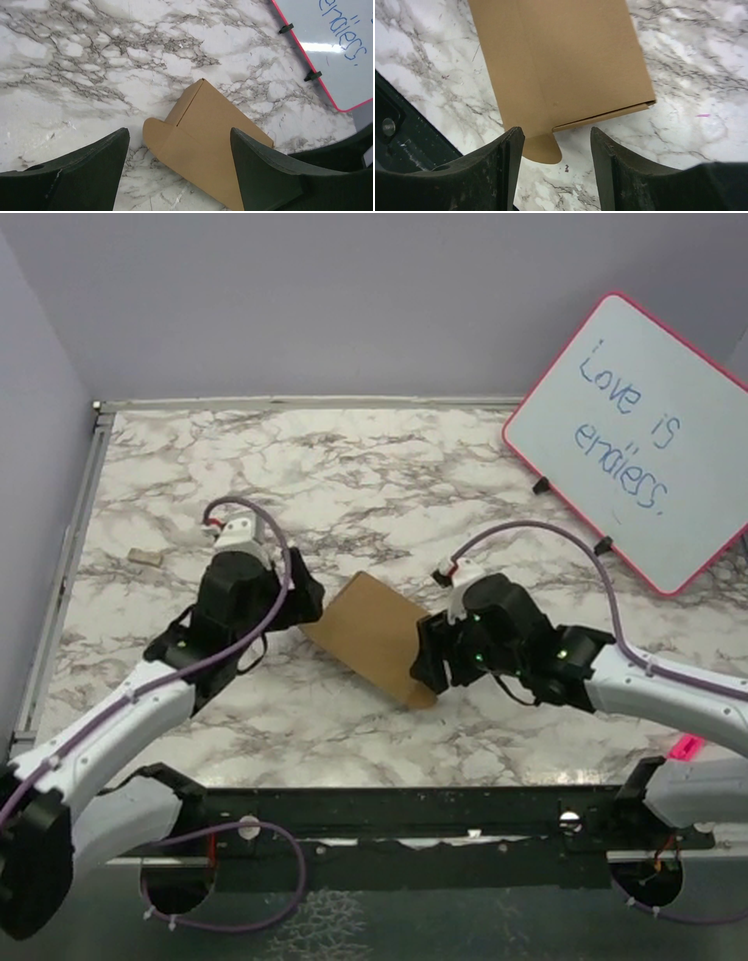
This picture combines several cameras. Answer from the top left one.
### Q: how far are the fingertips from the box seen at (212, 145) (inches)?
5.2 inches

